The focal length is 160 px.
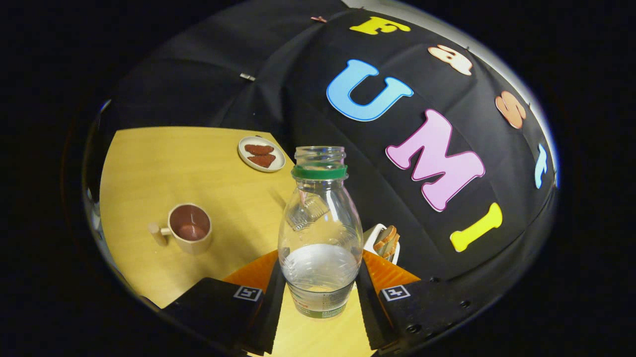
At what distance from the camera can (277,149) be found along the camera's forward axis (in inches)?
28.83

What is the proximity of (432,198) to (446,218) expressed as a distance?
0.409 feet

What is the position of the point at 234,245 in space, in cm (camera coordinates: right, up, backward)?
(-21.0, -16.6, -32.4)

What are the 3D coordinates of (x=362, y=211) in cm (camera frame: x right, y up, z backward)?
(16.7, -12.5, -65.0)

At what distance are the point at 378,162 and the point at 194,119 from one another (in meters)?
1.14

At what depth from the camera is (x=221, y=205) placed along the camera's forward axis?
38.4 cm

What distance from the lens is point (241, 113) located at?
34.46 inches

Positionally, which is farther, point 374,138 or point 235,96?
point 235,96

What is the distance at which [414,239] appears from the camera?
56.4 centimetres

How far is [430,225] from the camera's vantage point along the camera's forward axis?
52.6cm

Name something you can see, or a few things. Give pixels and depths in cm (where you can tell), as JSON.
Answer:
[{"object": "cup", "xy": [189, 229], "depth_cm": 25.6}, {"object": "white dish", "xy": [373, 236], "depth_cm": 40.1}, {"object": "green ring", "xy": [319, 174]}, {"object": "yellow wooden counter", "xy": [149, 163]}, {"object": "small white plate", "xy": [262, 153], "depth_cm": 63.3}, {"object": "bottle", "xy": [320, 233], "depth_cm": 9.1}]

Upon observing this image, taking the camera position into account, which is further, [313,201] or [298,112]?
[298,112]

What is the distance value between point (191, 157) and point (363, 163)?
630mm

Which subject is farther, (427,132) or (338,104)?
(338,104)

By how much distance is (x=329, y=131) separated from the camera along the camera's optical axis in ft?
2.14

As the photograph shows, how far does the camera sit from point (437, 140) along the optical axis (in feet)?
1.51

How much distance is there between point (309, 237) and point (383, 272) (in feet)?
0.20

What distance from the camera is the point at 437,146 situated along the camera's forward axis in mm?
466
